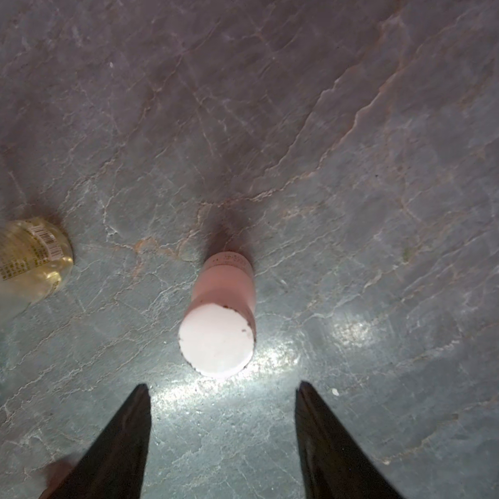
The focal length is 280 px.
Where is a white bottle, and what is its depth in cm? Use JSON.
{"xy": [217, 326], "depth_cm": 11.1}
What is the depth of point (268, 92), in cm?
15.9
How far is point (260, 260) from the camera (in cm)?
18.0
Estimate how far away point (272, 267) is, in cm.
18.0
